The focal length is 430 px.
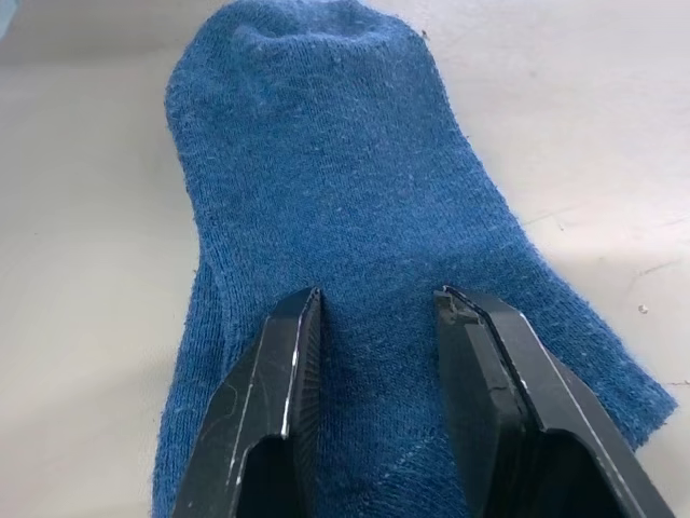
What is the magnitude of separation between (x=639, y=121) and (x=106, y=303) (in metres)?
0.17

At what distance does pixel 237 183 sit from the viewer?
0.362ft

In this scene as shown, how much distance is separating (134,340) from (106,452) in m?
0.03

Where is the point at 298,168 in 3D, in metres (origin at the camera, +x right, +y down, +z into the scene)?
(-0.011, -0.024, 0.112)

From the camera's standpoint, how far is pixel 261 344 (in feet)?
0.24

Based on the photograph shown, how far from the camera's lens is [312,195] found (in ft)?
0.36

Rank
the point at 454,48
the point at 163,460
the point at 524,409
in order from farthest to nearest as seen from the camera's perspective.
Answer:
the point at 454,48
the point at 163,460
the point at 524,409

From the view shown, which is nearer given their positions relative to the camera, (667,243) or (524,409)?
(524,409)

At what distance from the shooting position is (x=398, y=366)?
0.10 m

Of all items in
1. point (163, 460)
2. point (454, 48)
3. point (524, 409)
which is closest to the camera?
point (524, 409)

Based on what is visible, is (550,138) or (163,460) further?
(550,138)

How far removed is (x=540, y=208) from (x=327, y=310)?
0.232ft

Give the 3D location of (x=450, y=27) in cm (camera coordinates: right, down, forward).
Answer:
(4.2, -8.8, 16.0)

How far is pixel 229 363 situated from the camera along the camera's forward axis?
9.1 cm

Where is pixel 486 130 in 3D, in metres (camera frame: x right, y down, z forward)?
(0.047, -0.042, 0.136)

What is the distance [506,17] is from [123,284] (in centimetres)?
16.7

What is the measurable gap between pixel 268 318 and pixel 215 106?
70mm

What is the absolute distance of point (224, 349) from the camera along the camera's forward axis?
92mm

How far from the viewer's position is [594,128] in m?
0.14

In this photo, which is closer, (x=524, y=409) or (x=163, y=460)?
(x=524, y=409)

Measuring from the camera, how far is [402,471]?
0.09 metres

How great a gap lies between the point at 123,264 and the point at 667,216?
153 millimetres

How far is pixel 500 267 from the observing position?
0.327ft
